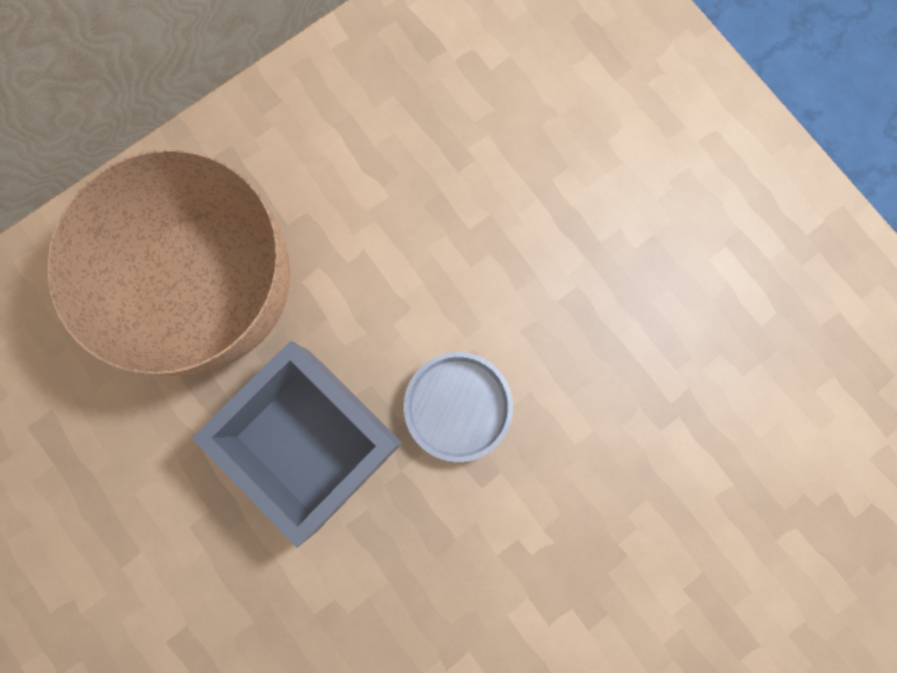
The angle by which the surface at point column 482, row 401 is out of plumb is 90°.
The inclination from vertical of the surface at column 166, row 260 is 90°.
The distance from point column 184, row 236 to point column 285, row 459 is 14 centimetres.
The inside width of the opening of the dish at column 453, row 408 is 5 centimetres.
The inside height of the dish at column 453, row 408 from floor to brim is 1 centimetre.
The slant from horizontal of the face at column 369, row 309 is 0°.
